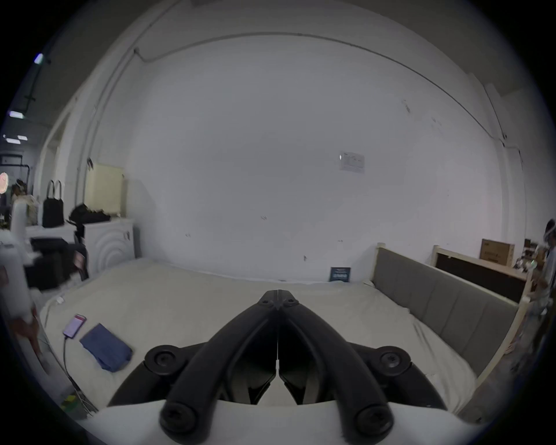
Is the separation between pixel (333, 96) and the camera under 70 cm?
No.

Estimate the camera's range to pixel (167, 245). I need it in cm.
129.1 cm.

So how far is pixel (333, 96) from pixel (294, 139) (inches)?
24.1 in.

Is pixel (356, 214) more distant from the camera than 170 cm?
No.

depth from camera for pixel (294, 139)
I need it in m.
1.193 m.

